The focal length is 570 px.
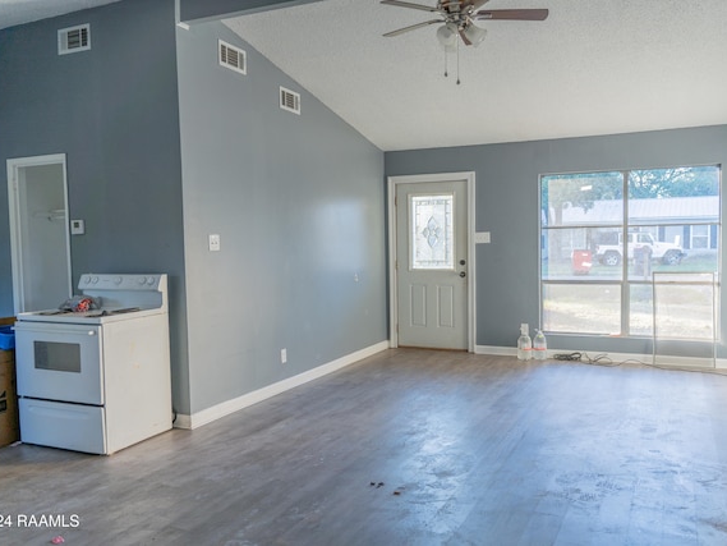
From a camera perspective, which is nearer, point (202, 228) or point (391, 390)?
point (202, 228)

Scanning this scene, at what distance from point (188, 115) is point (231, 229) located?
91cm

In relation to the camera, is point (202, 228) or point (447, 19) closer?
point (447, 19)

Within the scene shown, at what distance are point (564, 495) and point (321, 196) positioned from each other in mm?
3755

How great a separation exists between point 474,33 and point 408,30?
1.30ft

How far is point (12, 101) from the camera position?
4.79m

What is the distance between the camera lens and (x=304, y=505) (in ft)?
9.43

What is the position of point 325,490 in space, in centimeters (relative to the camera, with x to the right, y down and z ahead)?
(-20, 116, 305)

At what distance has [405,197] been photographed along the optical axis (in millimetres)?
7206

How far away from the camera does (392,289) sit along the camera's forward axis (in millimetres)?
7299

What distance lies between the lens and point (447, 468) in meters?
3.31

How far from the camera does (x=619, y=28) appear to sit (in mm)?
4172

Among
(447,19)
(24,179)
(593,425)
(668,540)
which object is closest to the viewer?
(668,540)

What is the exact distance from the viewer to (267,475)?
3.28m

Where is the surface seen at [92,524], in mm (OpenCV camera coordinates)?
(-1273, 1184, 2720)

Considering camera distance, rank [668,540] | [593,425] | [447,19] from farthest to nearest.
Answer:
[593,425] > [447,19] > [668,540]

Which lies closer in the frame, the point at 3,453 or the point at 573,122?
the point at 3,453

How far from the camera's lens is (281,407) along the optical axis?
4.67m

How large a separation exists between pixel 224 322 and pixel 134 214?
3.42 feet

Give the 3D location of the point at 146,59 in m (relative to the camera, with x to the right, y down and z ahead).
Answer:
(-1.57, -1.54, 4.18)

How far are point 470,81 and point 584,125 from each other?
155 centimetres

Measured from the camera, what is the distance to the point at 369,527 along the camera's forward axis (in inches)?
104

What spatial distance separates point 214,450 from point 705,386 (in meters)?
4.23
